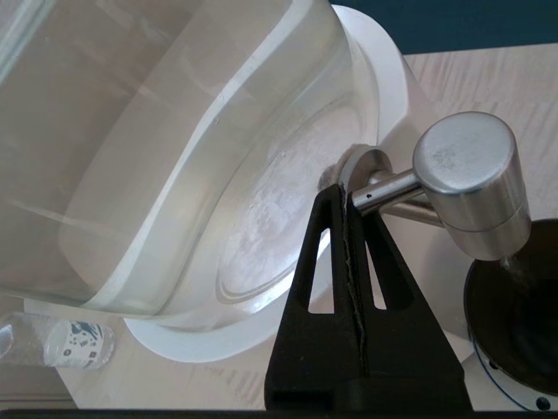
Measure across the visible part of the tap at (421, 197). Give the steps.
Actual size ≈ 4.3 cm
Opposite edges: (359, 210), (522, 177)
Size in the image = √((522 − 359)² + (210 − 177)²) = 166 px
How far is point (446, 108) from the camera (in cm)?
43.1
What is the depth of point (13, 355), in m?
0.529
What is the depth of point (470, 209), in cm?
9.3
